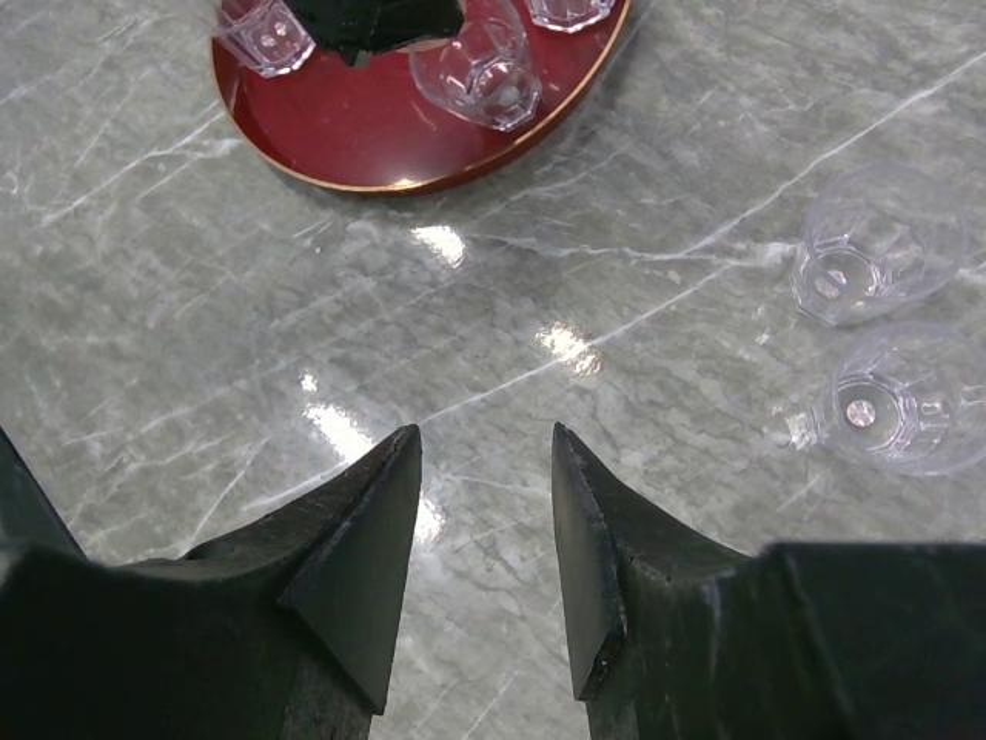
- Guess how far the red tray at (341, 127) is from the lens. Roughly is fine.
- approximately 16 in
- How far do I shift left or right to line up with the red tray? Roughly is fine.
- left by 4 in
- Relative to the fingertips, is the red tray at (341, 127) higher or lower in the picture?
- higher
